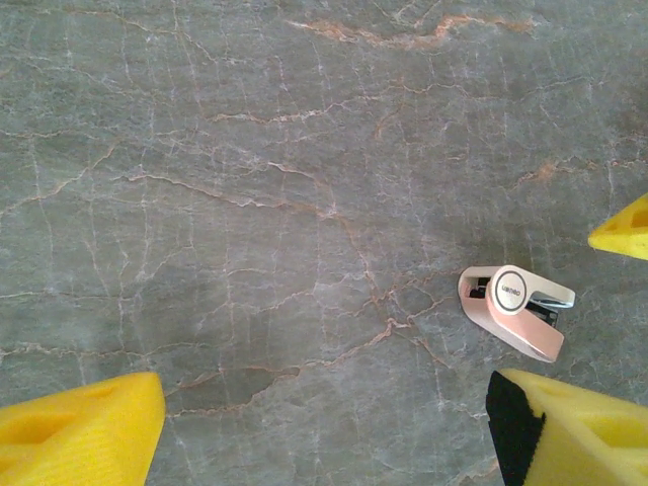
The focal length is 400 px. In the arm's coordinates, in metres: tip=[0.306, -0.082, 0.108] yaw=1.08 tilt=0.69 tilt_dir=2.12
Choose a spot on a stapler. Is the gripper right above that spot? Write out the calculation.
Stapler: at (509, 301)
Where the gripper would land: (245, 345)
Error right in the picture ≈ 0.131 m
Error up in the picture ≈ 0.018 m
Picture right, in the arm's axes = (cos(yaw), sin(yaw)) = (cos(1.08), sin(1.08)) = (0.471, 0.882)
Picture up, in the arm's axes = (-sin(yaw), cos(yaw)) = (-0.882, 0.471)
Move = error right * picture right + error up * picture up = 0.131 * (0.471, 0.882) + 0.018 * (-0.882, 0.471) = (0.046, 0.124) m
Target = tip + move = (0.306, -0.082) + (0.046, 0.124) = (0.352, 0.042) m
Length of the move = sqrt(0.046^2 + 0.124^2) = 0.132 m
Lined up (within 0.02 m)? 0.132 >= 0.02, so no
